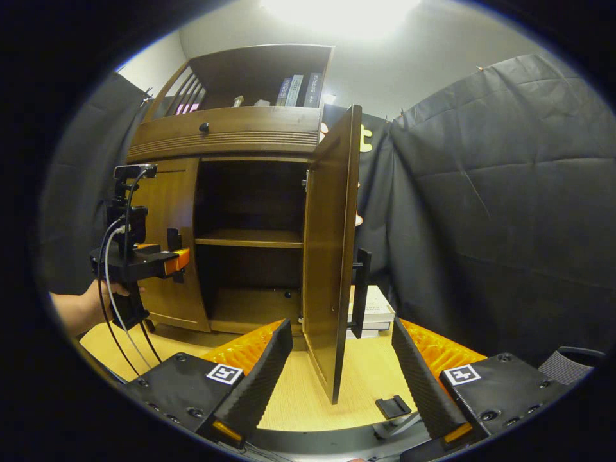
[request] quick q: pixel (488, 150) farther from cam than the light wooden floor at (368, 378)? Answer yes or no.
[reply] yes
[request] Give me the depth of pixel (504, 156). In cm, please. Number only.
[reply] 43.4
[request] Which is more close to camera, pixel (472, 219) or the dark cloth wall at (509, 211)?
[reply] dark cloth wall at (509, 211)
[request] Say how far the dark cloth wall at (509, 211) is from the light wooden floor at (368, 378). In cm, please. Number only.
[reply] 75.5
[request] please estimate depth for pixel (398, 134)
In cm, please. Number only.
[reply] 116.5
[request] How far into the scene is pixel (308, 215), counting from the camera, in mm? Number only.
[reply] 424
